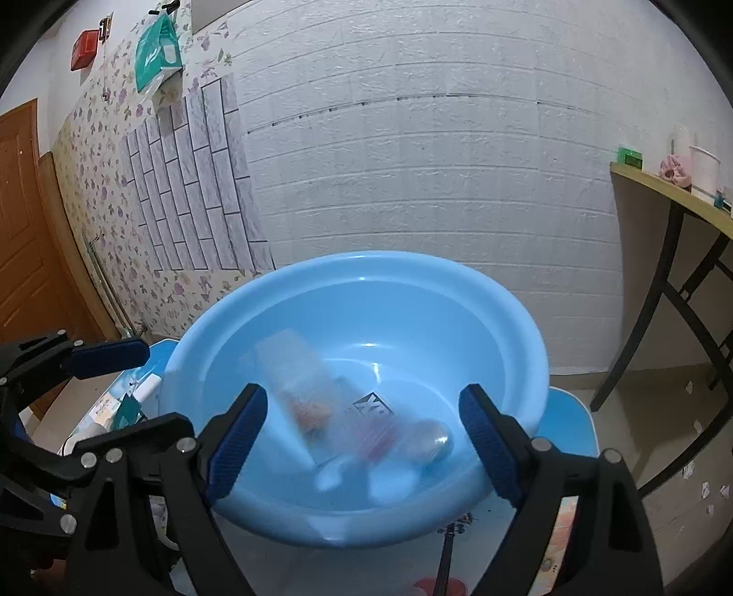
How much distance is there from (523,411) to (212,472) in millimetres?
124

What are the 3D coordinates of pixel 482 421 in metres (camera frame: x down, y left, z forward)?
(0.039, -0.041, 0.086)

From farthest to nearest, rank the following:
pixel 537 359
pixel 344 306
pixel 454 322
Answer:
pixel 344 306 → pixel 454 322 → pixel 537 359

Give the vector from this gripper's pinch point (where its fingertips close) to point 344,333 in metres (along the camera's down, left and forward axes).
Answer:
(-0.012, 0.020, 0.155)

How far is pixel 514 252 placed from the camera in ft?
1.902

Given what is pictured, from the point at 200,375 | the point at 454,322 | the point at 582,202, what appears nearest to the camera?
the point at 200,375

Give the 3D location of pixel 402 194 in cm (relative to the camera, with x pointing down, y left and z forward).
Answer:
(-25.3, -8.6, 57.6)

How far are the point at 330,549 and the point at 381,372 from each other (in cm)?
19.4

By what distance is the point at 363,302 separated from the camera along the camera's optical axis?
0.278 m

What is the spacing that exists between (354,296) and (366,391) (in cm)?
9.4

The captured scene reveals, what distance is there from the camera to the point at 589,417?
0.573ft

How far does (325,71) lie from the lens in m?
0.440

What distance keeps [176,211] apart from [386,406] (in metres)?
0.919

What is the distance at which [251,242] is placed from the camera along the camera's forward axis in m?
0.748

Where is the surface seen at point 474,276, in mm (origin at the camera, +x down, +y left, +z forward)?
(-27, -90, 214)

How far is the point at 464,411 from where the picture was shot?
0.341 ft

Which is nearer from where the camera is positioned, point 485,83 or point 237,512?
point 237,512

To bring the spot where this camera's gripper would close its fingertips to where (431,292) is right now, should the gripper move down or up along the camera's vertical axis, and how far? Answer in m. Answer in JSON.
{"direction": "up", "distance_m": 0.052}

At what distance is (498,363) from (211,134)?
817 millimetres

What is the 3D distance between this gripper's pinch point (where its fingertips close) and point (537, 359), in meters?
0.093

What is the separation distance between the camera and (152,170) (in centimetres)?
66.6

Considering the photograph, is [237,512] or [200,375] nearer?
[237,512]

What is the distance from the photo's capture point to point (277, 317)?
0.856 ft

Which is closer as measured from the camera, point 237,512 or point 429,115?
point 237,512

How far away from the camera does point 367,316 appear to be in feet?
0.915

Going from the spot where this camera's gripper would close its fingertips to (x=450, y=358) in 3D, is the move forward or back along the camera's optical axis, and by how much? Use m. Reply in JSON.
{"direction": "forward", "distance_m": 0.101}

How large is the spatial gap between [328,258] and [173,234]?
2.799ft
